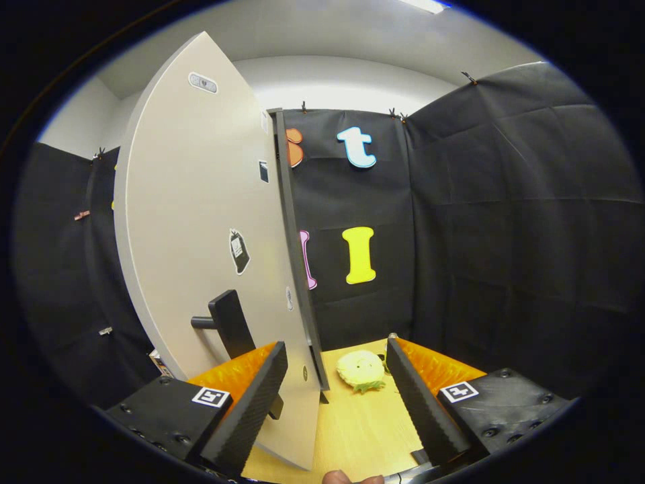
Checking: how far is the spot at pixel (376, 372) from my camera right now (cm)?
Roughly 63.6 centimeters
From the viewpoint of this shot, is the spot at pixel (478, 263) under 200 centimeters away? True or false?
True
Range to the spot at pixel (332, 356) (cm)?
Roughly 88.2 centimeters
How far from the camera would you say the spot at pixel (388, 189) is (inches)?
Roughly 43.7 inches
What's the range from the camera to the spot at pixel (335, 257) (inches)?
Roughly 42.7 inches
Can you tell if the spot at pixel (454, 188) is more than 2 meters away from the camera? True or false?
False
